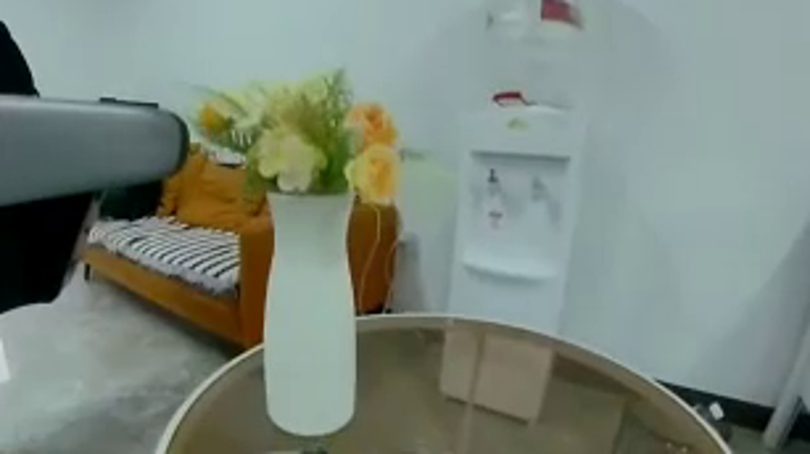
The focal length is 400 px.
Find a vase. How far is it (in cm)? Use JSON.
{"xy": [310, 294], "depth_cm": 34.9}
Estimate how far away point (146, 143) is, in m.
0.11
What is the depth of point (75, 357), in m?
1.27
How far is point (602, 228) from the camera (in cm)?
111.9
